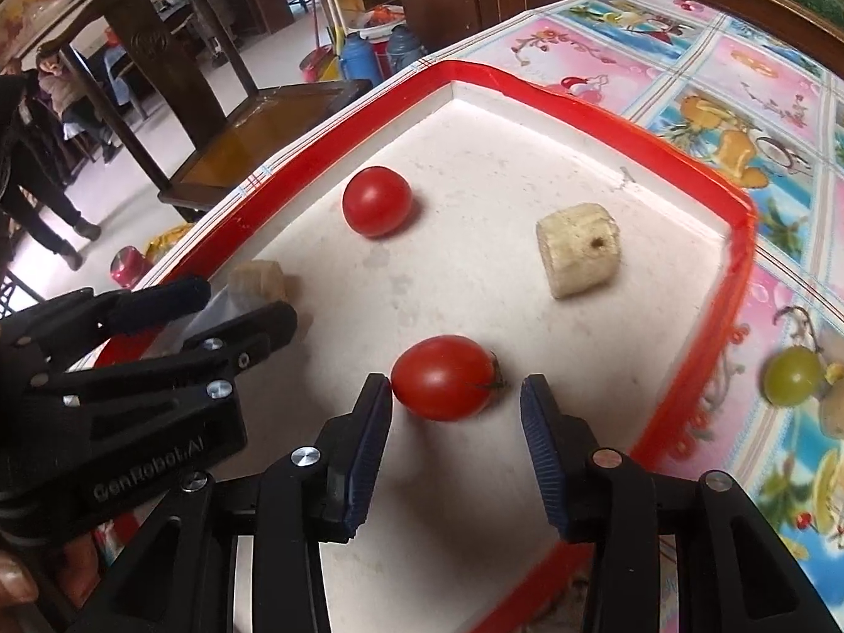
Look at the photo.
### Is the width of the red tomato at (x=376, y=197) above 0.014 meters? Reply YES or NO.
YES

### Estimate the distance from the camera to the red tomato at (x=376, y=197).
roughly 0.160 meters

### What's the camera's distance to the tray?
roughly 0.107 meters

